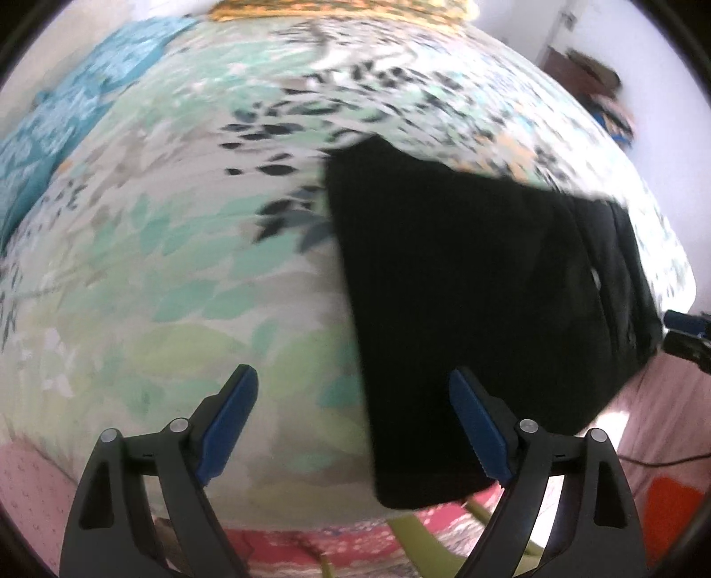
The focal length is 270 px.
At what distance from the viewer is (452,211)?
17.8 centimetres

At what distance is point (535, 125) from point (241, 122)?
1.670 feet

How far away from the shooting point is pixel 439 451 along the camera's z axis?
12.3 centimetres

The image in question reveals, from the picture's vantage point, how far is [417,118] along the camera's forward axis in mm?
311

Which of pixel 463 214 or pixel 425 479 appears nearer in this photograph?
pixel 425 479

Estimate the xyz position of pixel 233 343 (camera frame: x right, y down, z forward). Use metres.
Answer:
(-0.079, 0.032, 0.169)

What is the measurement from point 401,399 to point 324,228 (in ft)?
0.464

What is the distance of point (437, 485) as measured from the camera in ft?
0.388

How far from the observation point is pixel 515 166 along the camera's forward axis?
0.286 m

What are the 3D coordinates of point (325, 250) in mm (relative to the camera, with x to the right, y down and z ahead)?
(-20, -34, 204)

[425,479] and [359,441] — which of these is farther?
[359,441]

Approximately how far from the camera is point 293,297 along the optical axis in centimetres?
18.7

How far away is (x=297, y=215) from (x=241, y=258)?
58mm

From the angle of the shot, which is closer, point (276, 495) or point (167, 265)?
point (276, 495)

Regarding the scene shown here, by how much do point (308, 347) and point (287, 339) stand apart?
0.048 ft

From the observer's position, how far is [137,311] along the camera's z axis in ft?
0.562

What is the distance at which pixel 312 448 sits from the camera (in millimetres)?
145

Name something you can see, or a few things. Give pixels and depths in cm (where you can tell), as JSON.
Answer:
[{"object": "teal patterned blanket", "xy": [53, 133]}, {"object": "black pants", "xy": [467, 289], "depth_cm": 15.5}, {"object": "yellow patterned cloth", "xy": [337, 11]}, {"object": "leaf-print bedspread", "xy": [177, 248], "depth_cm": 19.8}]
